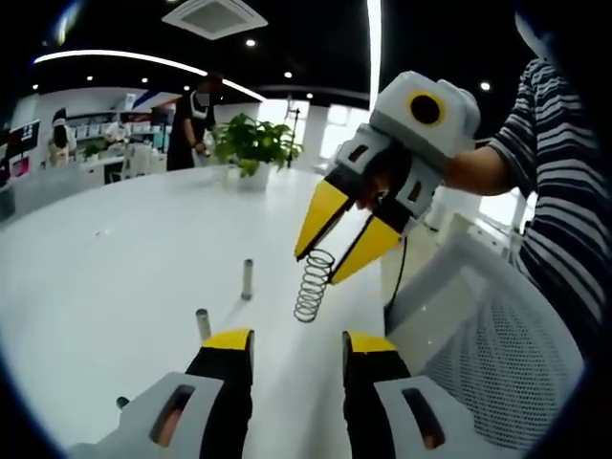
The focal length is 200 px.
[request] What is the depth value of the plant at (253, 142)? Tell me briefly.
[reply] About 754 mm.
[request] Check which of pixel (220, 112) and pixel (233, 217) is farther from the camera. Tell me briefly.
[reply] Pixel (220, 112), it's more distant.
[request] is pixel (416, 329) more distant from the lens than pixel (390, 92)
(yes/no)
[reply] Yes.
